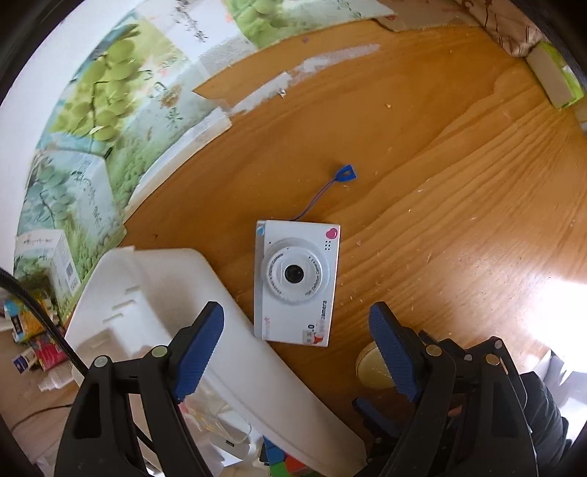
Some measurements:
Is the wooden table at pixel x=440, y=184 nearer the camera than the point at x=203, y=348 is? (Y/N)
Answer:
N.
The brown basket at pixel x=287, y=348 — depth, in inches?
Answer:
Not in this picture.
Give a pixel on a blue strap tag, and its distance along the optical axis in inches.
Answer:
x=345, y=173, 6.1 in
Find a white bin and give the pixel.
Answer:
x=165, y=293
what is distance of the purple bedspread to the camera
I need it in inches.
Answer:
No purple bedspread in this image.
